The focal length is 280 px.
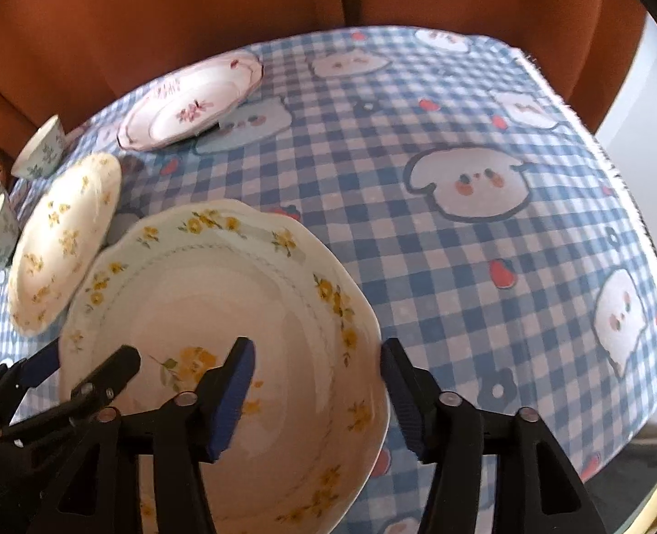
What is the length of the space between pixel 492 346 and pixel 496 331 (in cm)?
1.0

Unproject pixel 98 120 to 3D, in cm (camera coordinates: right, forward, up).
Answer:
(-40.1, 31.9, 26.3)

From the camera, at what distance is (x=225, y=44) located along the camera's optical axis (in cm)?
31.2

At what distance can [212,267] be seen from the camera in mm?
166

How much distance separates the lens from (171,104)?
0.884ft

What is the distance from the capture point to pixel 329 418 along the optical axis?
125 millimetres

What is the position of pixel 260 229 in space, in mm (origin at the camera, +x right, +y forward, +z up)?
(-38, 153, 21)

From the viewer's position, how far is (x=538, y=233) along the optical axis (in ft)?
0.578

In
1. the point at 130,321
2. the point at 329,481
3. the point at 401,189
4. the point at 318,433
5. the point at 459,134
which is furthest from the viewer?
the point at 459,134

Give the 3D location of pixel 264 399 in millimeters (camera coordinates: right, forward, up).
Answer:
(-35, 138, -72)

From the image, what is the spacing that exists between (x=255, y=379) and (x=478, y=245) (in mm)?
167

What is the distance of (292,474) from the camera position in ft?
0.378

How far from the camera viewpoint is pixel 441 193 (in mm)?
194

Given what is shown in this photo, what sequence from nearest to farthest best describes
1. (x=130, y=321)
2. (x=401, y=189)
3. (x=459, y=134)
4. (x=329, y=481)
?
(x=329, y=481) < (x=130, y=321) < (x=401, y=189) < (x=459, y=134)

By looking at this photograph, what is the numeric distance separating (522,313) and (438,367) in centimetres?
7.2

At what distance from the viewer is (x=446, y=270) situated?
170 millimetres

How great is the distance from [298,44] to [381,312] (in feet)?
1.257

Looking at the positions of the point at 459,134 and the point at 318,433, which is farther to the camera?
the point at 459,134

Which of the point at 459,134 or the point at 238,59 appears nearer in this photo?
the point at 459,134

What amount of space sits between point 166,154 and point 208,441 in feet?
0.921

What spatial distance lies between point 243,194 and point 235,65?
7.82 inches

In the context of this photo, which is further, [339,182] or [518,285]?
[339,182]

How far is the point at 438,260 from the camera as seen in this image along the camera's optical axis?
6.80 inches
